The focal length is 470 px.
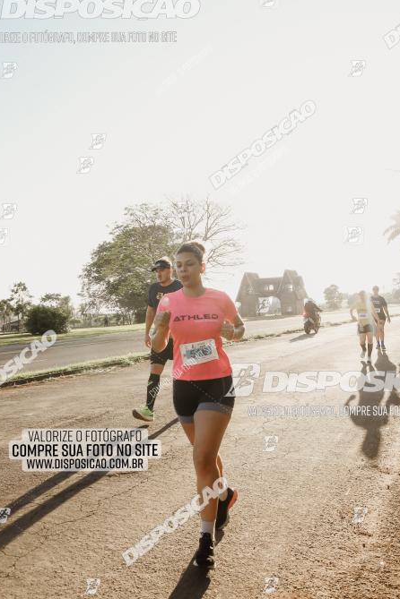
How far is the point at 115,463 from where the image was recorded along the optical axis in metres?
5.33

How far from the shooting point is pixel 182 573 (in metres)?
3.04

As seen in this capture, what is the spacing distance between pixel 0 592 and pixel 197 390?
1.62 metres

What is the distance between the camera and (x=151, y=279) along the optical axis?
1855 inches

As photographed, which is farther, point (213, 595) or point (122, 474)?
point (122, 474)

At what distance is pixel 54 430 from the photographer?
6.48m

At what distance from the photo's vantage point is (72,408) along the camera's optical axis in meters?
7.86

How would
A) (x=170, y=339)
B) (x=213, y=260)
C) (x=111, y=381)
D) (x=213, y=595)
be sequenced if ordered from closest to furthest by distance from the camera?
(x=213, y=595), (x=170, y=339), (x=111, y=381), (x=213, y=260)

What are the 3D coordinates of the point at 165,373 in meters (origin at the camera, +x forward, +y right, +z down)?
(11.95, -0.85, 1.85)

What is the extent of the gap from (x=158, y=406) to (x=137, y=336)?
2189 cm

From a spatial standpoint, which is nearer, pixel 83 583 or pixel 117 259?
pixel 83 583

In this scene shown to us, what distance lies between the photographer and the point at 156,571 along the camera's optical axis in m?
3.07

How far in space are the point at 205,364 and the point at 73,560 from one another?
1.52 metres

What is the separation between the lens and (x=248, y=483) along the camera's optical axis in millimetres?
4553

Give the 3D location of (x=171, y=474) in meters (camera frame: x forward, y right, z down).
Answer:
(4.84, -0.28, 1.74)

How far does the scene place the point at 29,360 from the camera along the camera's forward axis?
16.9m

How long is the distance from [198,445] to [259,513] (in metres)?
1.08

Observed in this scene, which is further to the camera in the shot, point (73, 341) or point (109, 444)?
point (73, 341)

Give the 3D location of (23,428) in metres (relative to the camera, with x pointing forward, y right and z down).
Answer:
(6.80, -2.44, 1.78)

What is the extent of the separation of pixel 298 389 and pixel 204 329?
6.20 m

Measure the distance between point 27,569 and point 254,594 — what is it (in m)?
1.47

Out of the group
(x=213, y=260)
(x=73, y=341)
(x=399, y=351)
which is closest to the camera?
(x=399, y=351)

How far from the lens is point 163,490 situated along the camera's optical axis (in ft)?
14.5
